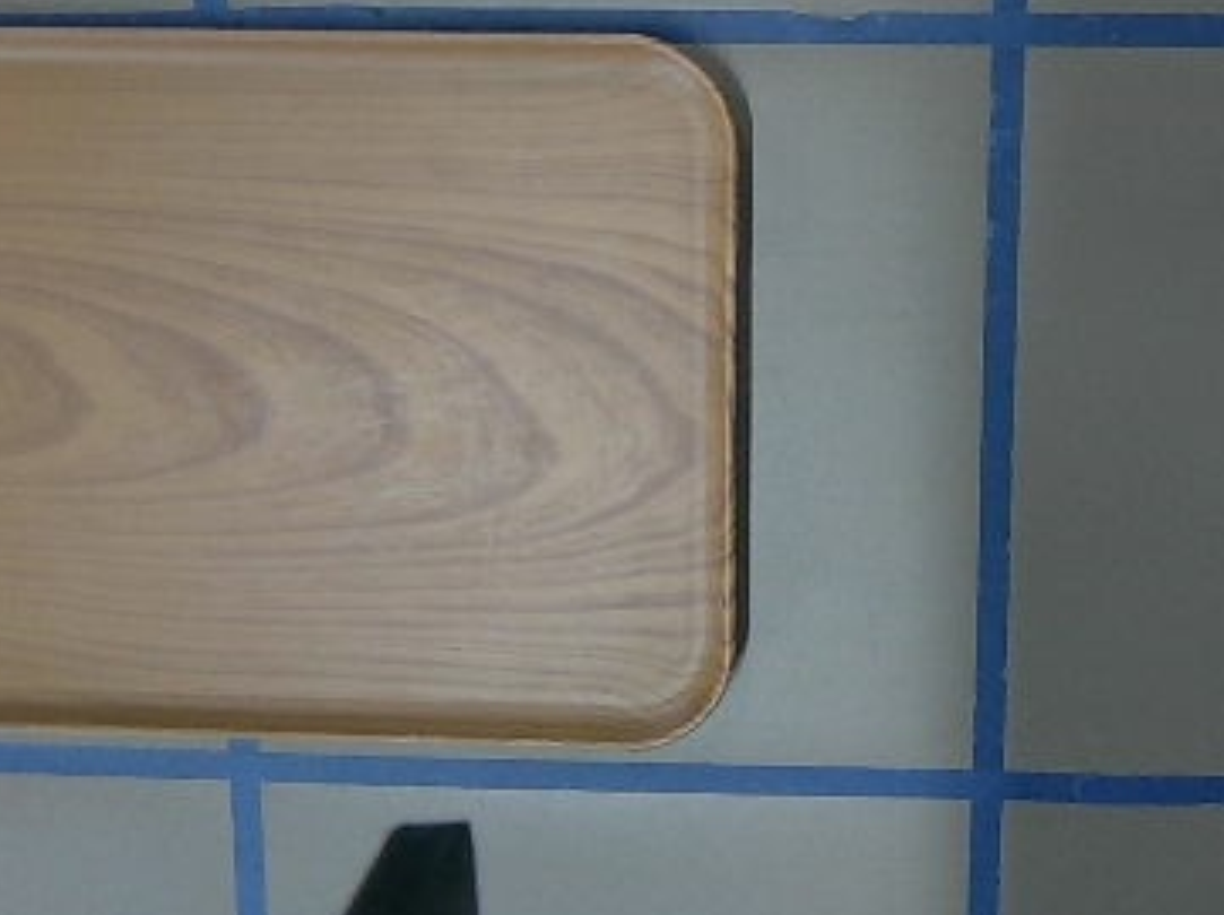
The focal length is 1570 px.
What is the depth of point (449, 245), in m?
0.486
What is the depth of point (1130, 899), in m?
0.510
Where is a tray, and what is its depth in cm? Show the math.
Pixel: (228, 381)
Edges: (234, 726), (243, 34)
Span in the image = √((243 − 234)² + (726 − 34)²) = 692 px
Physical span ≈ 22.2 cm
Depth = focal length × physical span ÷ span in the image = 1570 × 22.2 ÷ 692 = 50.4 cm
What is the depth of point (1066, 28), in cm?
47.1
